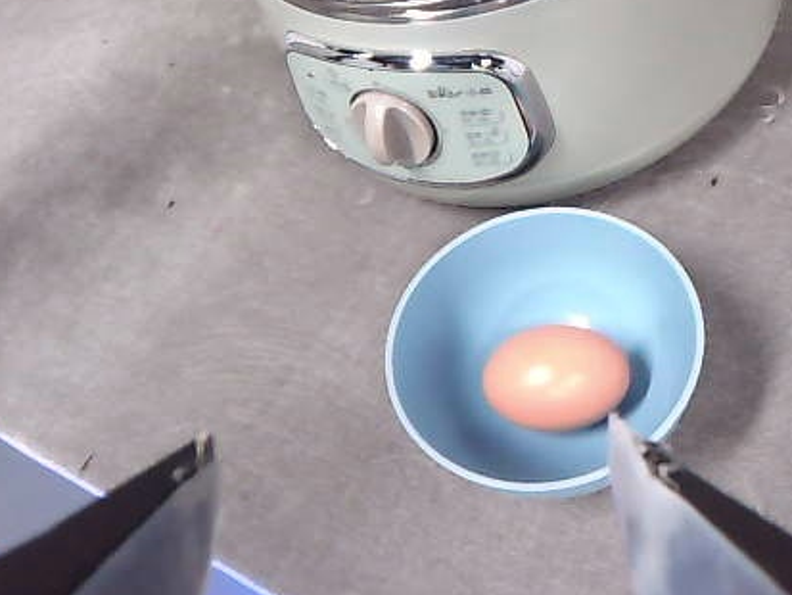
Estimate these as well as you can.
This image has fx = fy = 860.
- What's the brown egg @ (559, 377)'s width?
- 5.8cm.
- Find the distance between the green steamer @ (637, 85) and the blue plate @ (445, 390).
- 14.7cm.
